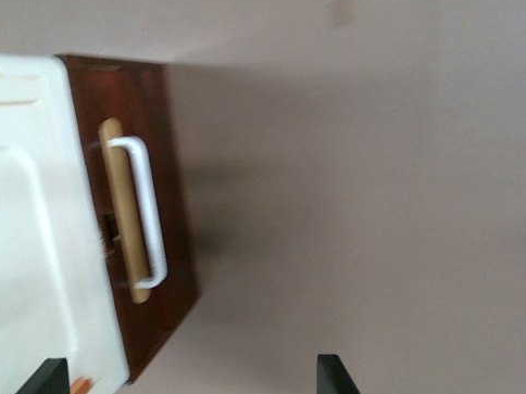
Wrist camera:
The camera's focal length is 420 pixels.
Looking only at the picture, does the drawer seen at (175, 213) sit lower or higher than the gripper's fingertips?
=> higher
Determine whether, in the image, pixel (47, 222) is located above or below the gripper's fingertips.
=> above
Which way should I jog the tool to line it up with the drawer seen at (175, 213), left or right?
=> left
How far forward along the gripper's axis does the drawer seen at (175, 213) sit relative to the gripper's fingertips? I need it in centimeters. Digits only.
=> 41.5
